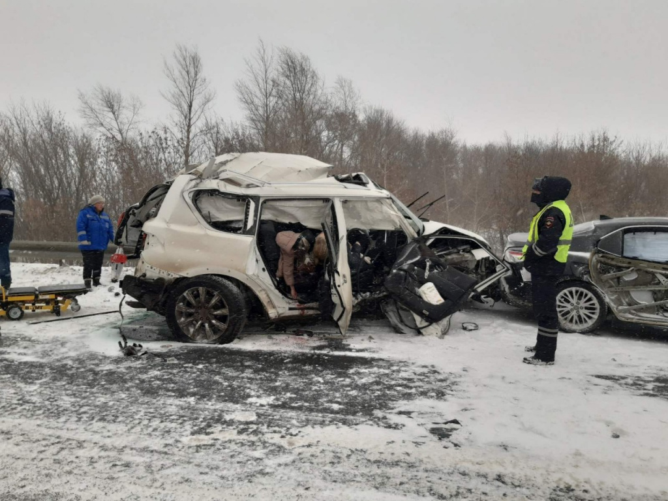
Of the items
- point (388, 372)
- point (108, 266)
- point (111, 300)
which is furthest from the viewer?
point (108, 266)

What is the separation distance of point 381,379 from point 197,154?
16.7 meters

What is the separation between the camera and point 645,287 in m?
5.36

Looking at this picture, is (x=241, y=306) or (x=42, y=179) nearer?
(x=241, y=306)

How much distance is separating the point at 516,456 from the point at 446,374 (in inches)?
53.8

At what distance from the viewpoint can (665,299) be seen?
206 inches

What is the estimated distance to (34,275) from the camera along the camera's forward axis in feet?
30.3

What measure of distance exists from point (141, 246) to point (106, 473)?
3.28m

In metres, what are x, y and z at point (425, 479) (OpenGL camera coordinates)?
(0.51, -1.28, -2.52)

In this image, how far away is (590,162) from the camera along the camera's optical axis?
66.4ft

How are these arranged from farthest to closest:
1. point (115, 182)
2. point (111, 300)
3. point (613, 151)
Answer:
1. point (613, 151)
2. point (115, 182)
3. point (111, 300)

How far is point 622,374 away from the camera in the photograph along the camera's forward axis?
4.19 m

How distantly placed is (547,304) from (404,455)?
2423mm

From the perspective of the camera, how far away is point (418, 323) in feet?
17.3

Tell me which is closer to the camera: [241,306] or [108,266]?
[241,306]

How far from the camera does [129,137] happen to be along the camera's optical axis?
709 inches

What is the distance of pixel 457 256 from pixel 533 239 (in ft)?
4.62

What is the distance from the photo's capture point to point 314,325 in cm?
571

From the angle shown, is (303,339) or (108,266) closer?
(303,339)

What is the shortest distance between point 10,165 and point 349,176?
25244 mm

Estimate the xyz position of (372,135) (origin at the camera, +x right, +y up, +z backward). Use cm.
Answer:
(227, 686, -2692)

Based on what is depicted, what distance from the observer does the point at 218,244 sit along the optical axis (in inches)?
192

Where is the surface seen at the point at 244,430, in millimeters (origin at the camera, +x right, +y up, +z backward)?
(-602, -1214, -3055)
